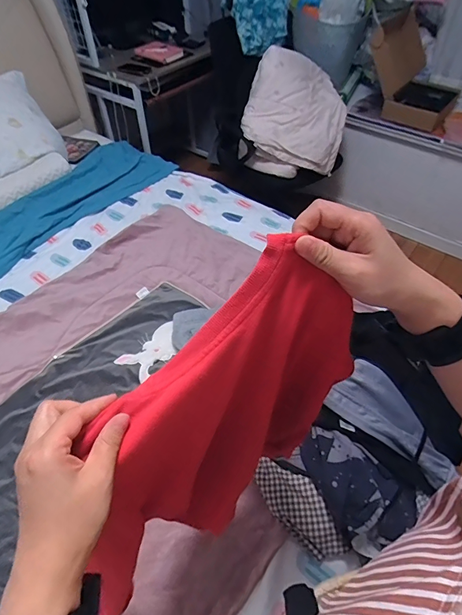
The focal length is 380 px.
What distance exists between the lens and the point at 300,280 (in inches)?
12.41

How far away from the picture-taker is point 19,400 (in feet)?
2.97

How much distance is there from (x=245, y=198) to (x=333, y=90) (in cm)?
70.7

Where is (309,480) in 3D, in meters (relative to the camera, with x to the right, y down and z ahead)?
(0.157, 0.346, 0.759)

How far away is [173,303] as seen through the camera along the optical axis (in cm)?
111.0

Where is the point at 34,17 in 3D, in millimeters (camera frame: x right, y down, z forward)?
(-783, -1161, 1518)

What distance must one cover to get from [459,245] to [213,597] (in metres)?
1.97

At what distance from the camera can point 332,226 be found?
302 mm

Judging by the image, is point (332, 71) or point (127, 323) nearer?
point (127, 323)

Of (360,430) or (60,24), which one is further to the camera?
(60,24)

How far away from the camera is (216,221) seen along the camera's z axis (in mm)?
1387

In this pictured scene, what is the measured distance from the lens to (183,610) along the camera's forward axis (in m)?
0.68

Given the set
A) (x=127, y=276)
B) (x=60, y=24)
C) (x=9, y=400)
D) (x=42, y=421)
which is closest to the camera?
(x=42, y=421)

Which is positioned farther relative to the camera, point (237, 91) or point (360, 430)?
point (237, 91)

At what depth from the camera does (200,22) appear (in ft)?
6.29

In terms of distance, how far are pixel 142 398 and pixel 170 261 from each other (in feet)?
3.11

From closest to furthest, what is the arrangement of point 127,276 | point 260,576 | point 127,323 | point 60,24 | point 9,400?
point 260,576, point 9,400, point 127,323, point 127,276, point 60,24

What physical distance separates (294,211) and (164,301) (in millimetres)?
1351

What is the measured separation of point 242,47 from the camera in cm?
166.3

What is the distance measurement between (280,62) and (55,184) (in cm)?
103.2

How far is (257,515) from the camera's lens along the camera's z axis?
0.76 metres

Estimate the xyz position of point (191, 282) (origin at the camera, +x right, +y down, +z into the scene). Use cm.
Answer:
(-12.3, -7.8, 118.3)

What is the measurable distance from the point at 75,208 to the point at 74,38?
89.8 centimetres
